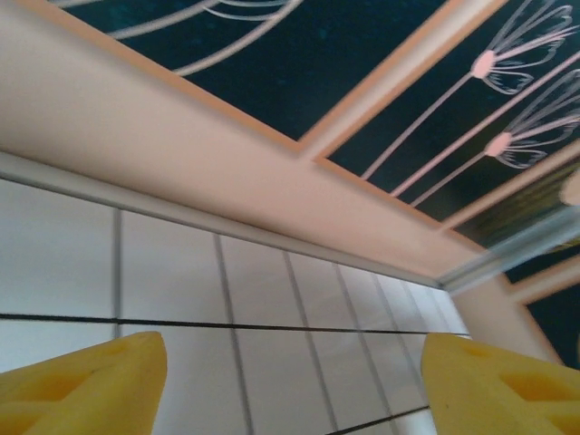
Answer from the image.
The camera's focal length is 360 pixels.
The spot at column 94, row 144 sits 29 cm from the camera.
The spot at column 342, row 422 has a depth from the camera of 34 cm.
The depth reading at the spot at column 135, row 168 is 32 cm.
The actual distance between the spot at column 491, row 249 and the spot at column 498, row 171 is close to 32 cm.
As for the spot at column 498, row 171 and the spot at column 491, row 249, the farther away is the spot at column 491, row 249.
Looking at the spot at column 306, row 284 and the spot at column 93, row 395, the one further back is the spot at column 306, row 284.
